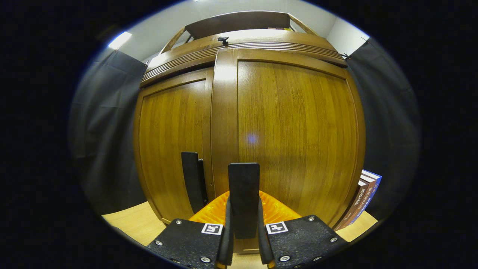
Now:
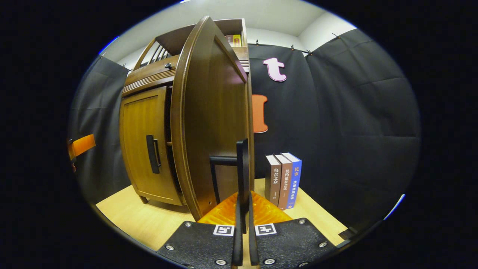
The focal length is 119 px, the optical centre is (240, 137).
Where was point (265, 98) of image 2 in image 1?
hidden
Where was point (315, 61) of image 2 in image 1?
[355, 65]
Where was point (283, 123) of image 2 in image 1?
hidden
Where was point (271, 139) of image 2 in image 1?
hidden
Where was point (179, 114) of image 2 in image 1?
moved
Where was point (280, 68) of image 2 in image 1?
hidden
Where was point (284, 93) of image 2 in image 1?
hidden
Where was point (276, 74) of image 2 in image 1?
hidden
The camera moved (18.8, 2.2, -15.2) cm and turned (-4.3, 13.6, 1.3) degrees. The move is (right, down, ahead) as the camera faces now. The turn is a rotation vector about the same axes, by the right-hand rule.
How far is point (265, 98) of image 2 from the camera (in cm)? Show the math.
Same point in image 1: hidden, so can't triangulate
Depth by eye ~ 84.6 cm
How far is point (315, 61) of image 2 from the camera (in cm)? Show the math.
Same point in image 1: (355, 65)
Lens distortion: too large to triangulate
Depth by eye ~ 77.7 cm
